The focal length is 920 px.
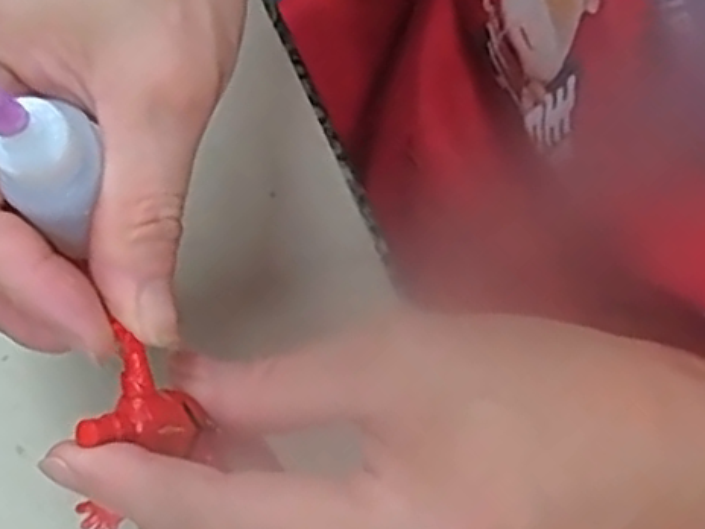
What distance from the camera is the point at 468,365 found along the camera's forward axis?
0.19 metres

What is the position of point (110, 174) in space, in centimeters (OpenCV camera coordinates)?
(-5.2, -1.9, 18.8)

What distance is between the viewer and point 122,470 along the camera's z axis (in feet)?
0.60

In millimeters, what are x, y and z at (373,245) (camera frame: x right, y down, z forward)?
(5, -7, 318)

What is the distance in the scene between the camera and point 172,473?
7.09 inches

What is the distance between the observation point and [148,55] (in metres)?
0.19

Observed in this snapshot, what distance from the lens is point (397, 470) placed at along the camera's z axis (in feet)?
0.58

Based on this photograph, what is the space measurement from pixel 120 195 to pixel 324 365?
2.27 inches

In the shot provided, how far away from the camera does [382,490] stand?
0.569 feet

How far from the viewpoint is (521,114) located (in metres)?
0.30

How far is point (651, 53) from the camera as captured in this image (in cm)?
24.1

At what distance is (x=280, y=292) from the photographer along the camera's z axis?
1.030ft

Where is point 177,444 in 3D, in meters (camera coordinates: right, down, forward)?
(-0.040, 0.040, 0.202)
